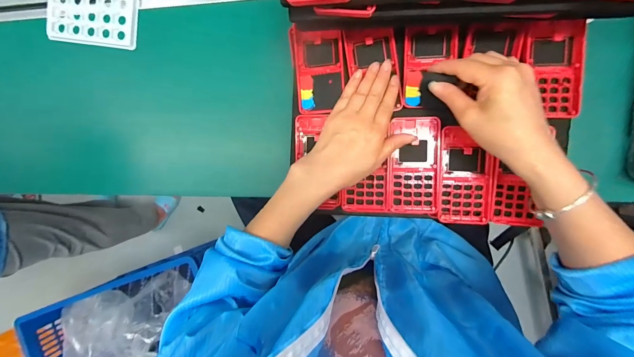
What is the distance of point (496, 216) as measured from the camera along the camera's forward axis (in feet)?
1.249

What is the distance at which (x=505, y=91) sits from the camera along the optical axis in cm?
27.5

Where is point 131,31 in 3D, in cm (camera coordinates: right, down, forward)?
(-30.1, -23.8, 48.5)

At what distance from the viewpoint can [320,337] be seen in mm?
254

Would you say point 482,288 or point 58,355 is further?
point 58,355

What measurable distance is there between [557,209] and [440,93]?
0.164 m

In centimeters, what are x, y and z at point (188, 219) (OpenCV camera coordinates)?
(-61.7, 19.6, 143.5)

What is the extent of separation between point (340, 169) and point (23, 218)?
35.25 inches

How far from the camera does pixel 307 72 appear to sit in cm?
40.1

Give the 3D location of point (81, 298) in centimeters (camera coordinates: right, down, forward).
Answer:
(-87.6, 44.9, 111.4)

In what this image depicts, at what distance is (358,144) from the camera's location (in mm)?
352

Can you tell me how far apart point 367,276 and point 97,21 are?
591mm

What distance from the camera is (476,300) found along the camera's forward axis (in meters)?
0.368

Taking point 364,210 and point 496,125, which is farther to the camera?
point 364,210

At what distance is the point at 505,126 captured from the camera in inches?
11.14

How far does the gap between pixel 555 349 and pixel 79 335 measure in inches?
57.02

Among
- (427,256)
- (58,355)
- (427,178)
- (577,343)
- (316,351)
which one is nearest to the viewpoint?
(316,351)

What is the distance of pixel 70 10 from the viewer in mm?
502

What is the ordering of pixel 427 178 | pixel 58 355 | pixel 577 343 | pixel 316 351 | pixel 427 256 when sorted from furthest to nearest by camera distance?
pixel 58 355 → pixel 427 256 → pixel 427 178 → pixel 577 343 → pixel 316 351

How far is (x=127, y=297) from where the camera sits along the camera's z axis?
1.160m

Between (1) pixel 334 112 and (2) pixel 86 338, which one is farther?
(2) pixel 86 338

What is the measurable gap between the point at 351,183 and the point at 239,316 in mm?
193

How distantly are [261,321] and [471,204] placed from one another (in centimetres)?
29.5
